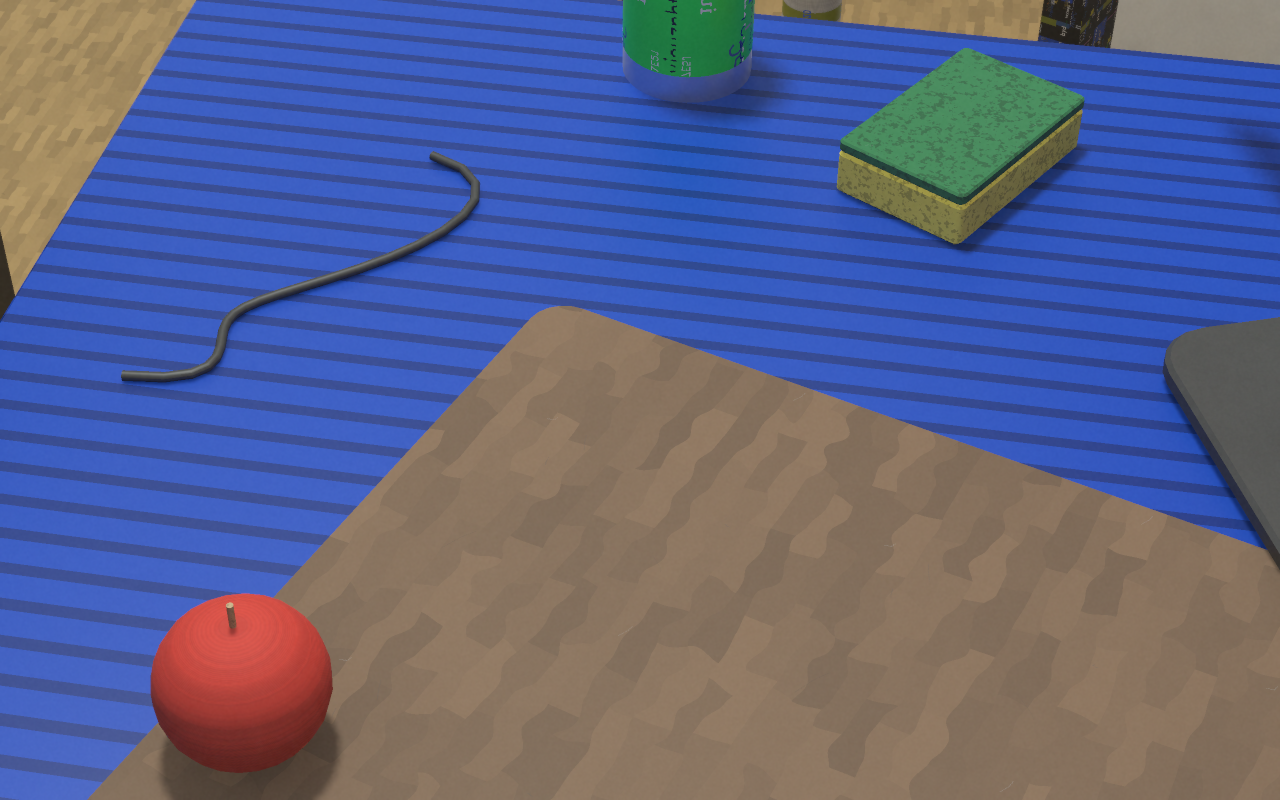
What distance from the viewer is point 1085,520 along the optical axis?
87.2cm

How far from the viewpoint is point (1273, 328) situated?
3.108ft

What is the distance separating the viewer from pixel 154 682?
0.75 metres

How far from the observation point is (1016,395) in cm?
93.2

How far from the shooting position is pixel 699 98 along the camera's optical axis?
43.11 inches

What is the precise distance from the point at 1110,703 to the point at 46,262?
50.9 cm

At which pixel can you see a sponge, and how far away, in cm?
(959, 144), 102.0 cm

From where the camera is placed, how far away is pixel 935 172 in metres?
1.00

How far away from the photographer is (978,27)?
2.76 metres

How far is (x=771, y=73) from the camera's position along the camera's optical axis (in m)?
1.12

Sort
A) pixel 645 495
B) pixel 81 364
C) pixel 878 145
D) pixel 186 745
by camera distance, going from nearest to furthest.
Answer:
1. pixel 186 745
2. pixel 645 495
3. pixel 81 364
4. pixel 878 145

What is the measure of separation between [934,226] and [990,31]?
1.81 m

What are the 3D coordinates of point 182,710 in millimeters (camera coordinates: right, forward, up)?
(-154, 739, -104)

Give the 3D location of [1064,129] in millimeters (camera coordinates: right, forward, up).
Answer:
(202, 1047, 128)

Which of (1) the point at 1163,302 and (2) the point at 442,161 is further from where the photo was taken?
(2) the point at 442,161

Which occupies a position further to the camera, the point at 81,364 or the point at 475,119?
the point at 475,119

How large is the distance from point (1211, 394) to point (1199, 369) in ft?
0.05

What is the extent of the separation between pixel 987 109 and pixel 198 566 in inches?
17.13
